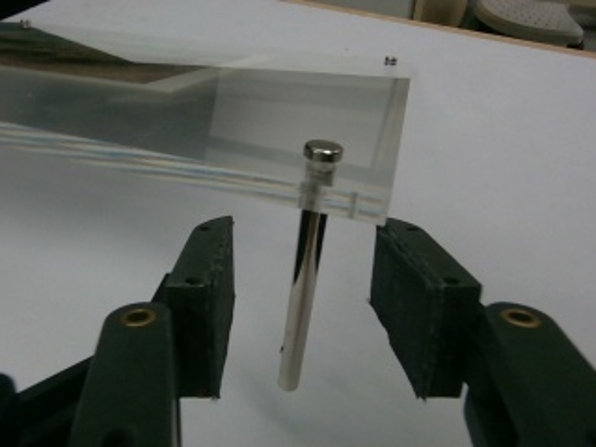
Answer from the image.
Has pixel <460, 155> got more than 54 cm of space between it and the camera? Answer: no
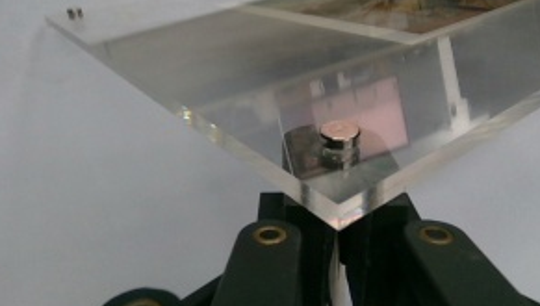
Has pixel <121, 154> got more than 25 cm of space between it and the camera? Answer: no
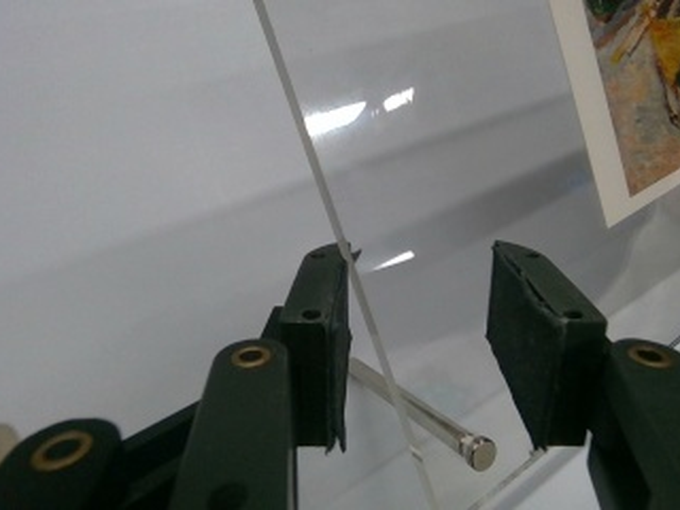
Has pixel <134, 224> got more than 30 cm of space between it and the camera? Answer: no
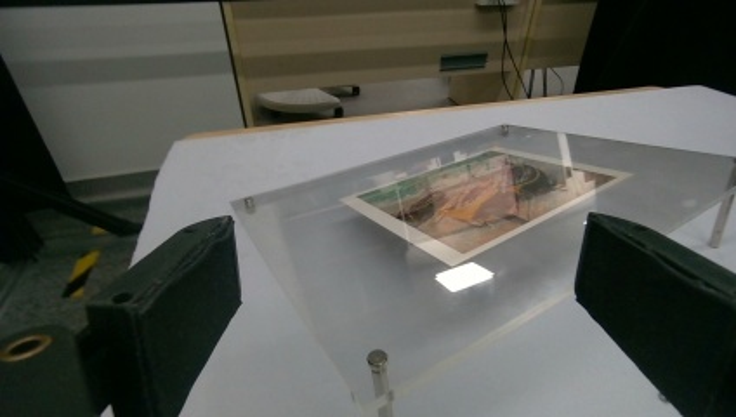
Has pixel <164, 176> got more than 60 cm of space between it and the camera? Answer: no
